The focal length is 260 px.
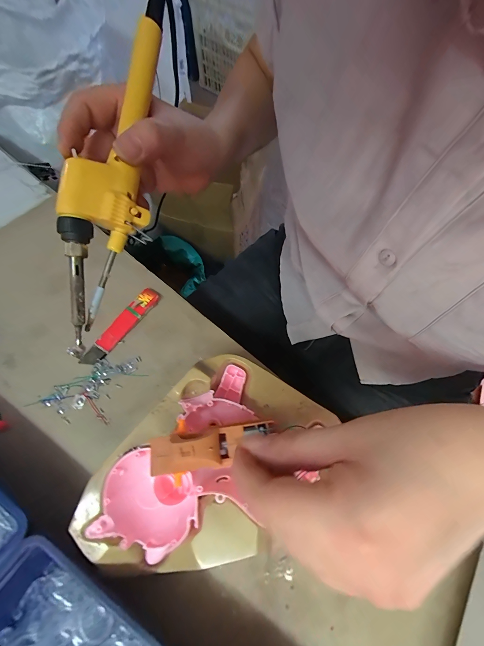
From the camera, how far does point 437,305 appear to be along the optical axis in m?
0.18

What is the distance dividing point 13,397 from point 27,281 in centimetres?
13.4

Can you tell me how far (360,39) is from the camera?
6.46 inches

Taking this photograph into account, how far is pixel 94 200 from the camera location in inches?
6.60

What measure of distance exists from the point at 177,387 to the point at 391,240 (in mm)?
193

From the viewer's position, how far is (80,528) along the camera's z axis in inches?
7.43

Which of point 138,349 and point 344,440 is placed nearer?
point 344,440

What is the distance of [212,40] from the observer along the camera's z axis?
1348mm

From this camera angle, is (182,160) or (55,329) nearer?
(182,160)

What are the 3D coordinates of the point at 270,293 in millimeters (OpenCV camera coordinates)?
(46, -46, 424)

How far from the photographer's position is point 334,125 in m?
0.19

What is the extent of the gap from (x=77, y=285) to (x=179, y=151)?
119 millimetres

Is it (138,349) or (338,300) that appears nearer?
(338,300)

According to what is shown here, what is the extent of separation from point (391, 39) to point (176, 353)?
288 millimetres

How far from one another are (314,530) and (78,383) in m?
0.27

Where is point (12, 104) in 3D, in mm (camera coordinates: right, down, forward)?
(-416, -394, 499)

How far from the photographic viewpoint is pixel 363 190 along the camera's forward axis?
181 millimetres

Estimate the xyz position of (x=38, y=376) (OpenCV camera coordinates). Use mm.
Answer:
(-213, 57, 283)

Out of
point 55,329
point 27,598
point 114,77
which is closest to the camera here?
point 27,598

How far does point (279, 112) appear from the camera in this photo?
0.743ft

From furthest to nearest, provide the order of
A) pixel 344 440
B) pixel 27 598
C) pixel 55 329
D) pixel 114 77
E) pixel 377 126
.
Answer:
1. pixel 114 77
2. pixel 55 329
3. pixel 27 598
4. pixel 377 126
5. pixel 344 440

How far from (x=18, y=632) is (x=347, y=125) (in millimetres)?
428

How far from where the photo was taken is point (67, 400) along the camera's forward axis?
0.894ft
